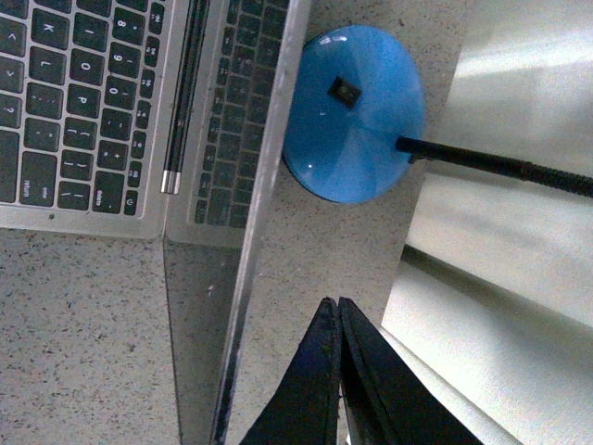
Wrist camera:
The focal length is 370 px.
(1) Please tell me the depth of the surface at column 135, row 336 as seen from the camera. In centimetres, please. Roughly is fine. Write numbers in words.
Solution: twenty-eight centimetres
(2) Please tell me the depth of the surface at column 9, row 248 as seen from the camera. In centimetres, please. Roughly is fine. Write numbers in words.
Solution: twenty-three centimetres
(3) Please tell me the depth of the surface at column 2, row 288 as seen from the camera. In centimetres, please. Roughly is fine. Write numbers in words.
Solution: twenty-three centimetres
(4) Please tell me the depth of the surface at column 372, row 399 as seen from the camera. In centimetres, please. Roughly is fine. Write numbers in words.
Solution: seven centimetres
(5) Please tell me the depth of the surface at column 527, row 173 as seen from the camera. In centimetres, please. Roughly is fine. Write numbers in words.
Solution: twenty-one centimetres
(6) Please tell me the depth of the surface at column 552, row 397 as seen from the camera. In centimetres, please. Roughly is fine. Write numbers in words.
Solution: twenty-four centimetres
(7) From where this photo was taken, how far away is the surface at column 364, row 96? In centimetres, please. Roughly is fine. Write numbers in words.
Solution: twenty-eight centimetres
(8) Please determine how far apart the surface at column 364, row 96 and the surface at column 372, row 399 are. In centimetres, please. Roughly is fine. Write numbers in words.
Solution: twenty-six centimetres
